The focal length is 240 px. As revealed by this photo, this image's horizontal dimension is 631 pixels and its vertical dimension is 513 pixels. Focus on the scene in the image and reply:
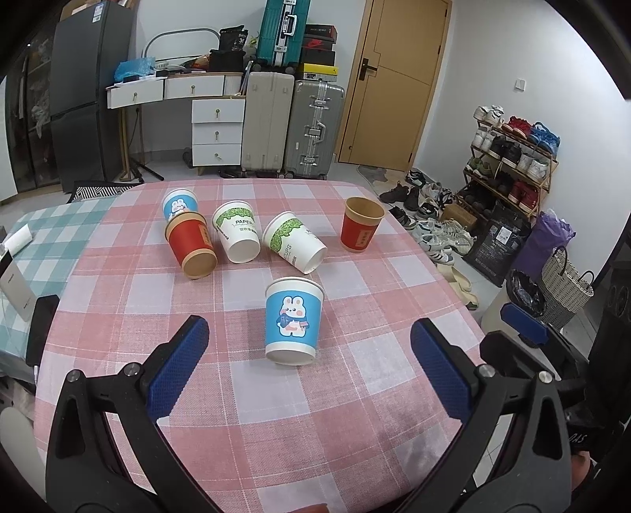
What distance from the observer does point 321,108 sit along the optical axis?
4.680 feet

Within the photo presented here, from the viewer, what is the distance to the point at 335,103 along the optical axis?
1424mm

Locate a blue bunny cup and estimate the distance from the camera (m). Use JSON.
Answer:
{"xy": [293, 321], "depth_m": 0.242}

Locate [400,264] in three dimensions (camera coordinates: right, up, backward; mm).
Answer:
(176, -31, -442)

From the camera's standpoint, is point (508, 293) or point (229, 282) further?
point (508, 293)

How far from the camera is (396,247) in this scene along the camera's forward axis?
1.594 ft

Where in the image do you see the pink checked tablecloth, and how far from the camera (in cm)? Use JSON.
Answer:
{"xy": [276, 414], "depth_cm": 20.9}

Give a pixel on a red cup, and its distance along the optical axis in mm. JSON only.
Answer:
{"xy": [191, 245], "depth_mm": 308}

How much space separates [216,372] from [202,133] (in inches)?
61.89

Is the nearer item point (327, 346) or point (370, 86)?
point (327, 346)

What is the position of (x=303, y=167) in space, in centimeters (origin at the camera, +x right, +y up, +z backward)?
(-4.3, 58.2, -167.4)

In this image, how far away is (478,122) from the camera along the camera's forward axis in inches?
54.37

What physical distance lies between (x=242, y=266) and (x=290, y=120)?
1.42m

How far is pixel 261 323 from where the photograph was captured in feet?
0.98

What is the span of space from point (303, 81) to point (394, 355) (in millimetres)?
1623

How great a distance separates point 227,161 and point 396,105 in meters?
1.72

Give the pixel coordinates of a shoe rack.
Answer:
(513, 158)

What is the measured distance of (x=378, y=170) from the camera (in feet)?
7.73

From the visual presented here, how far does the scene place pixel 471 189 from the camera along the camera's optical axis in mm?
1638

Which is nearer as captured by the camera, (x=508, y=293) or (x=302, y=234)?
(x=302, y=234)

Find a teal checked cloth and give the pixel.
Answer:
(43, 245)

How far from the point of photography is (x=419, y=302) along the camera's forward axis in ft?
1.22
